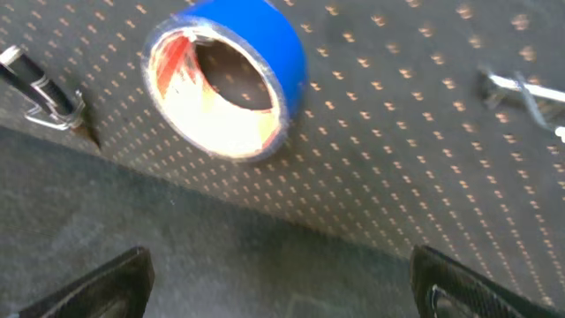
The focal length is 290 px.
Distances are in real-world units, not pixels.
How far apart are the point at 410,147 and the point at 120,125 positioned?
301mm

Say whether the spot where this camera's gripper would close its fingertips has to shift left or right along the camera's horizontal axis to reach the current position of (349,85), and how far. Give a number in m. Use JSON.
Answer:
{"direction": "right", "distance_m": 0.049}

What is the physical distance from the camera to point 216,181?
355mm

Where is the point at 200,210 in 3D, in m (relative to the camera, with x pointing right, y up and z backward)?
(-0.102, -0.062, -0.369)

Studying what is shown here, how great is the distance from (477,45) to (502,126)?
6.4 centimetres

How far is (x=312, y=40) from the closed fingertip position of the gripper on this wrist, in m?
0.15

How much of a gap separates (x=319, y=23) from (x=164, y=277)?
30.1 cm

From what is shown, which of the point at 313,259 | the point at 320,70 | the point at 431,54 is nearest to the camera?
the point at 431,54

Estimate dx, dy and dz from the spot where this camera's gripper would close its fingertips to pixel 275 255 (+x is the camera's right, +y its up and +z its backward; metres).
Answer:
(-0.006, -0.079, -0.239)

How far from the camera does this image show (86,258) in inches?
13.10

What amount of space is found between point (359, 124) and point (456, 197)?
0.11 metres

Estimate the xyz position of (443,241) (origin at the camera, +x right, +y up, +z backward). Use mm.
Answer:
(169, -83, -299)

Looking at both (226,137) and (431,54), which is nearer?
(431,54)

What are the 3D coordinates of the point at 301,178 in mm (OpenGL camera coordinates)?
(21, -18, -301)

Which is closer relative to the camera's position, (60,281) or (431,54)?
(431,54)

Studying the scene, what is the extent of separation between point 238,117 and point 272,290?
19.3cm

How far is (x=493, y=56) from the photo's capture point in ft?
0.55

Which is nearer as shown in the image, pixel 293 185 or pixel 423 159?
pixel 423 159

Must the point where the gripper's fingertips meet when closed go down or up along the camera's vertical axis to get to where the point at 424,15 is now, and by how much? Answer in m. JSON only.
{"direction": "up", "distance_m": 0.114}

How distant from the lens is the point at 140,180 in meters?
0.39

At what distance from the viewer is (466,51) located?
16.9 cm

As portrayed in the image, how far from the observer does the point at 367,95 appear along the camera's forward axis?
211 millimetres

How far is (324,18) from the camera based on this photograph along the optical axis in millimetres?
181

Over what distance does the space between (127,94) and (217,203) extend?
167 mm

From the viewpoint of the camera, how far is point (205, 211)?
14.50 inches

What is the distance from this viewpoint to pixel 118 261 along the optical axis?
0.08 metres

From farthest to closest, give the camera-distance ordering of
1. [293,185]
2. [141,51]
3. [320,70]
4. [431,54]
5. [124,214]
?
1. [124,214]
2. [293,185]
3. [141,51]
4. [320,70]
5. [431,54]
